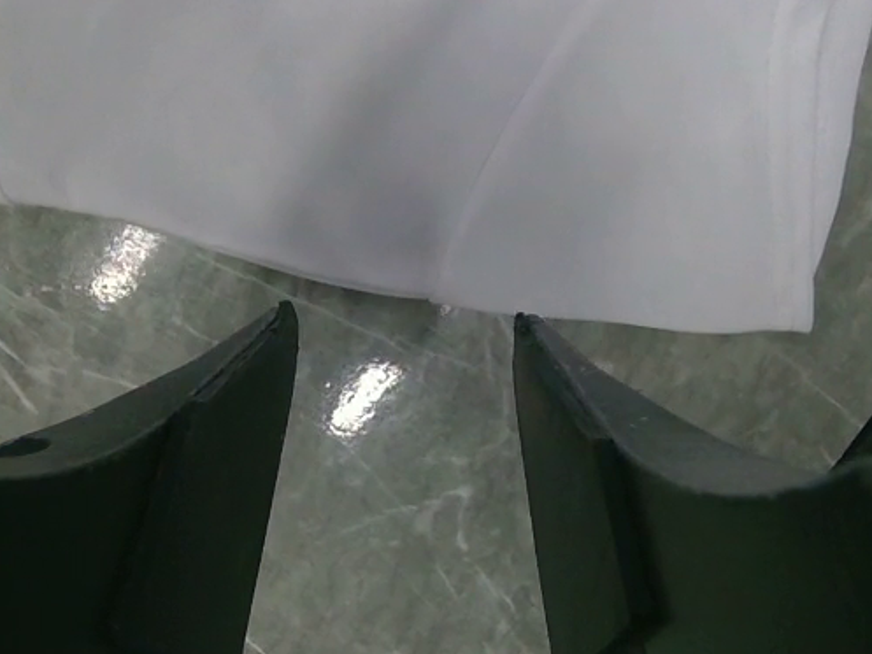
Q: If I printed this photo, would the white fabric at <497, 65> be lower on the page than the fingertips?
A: no
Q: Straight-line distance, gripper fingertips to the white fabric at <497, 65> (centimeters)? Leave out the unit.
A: 10.0
